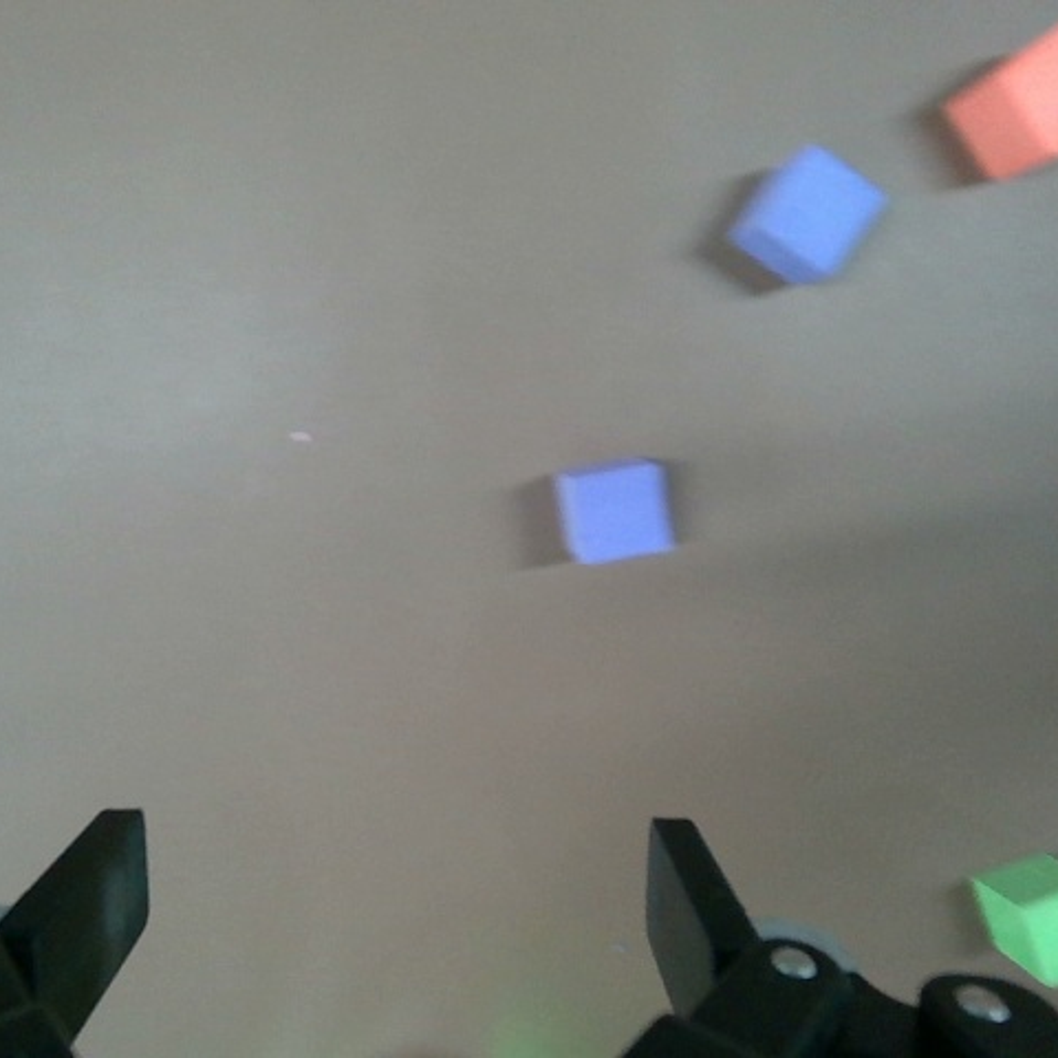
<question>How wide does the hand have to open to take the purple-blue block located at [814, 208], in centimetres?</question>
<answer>About 7.2 centimetres.</answer>
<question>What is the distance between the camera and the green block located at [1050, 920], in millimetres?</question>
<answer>About 616 millimetres.</answer>
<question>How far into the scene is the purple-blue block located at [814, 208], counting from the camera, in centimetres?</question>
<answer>About 54.2 centimetres.</answer>
